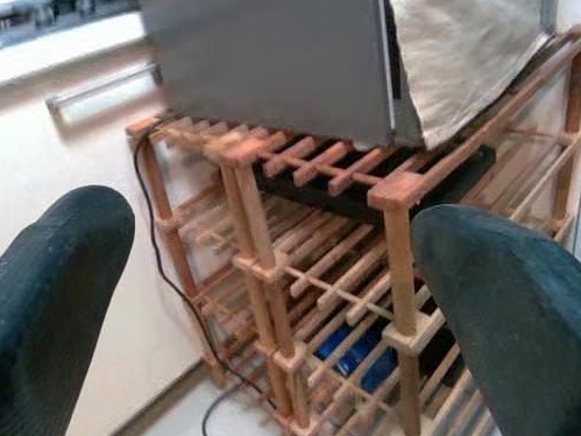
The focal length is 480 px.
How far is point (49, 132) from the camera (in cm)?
69.6
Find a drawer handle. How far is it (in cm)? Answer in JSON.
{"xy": [55, 103], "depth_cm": 68.9}
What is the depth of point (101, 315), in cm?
8.8
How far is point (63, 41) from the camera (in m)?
0.676
